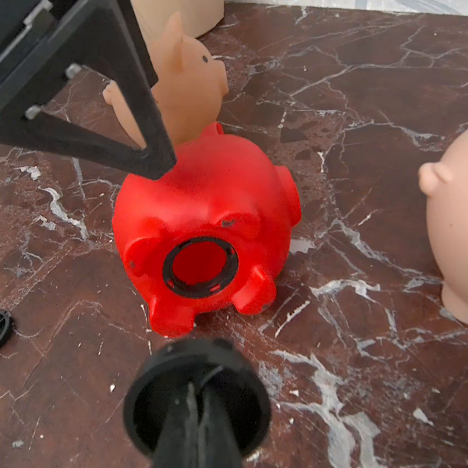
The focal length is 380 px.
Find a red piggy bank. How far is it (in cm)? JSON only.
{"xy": [203, 226], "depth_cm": 20.1}
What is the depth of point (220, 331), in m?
0.249
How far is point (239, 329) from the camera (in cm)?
24.7
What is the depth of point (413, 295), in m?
0.231
